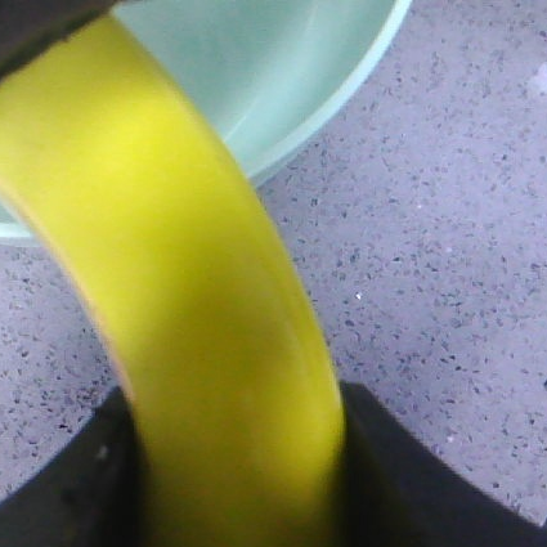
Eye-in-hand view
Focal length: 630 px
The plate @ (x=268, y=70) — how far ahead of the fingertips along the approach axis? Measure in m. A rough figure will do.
About 0.14 m.

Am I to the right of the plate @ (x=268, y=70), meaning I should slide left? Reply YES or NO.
NO.

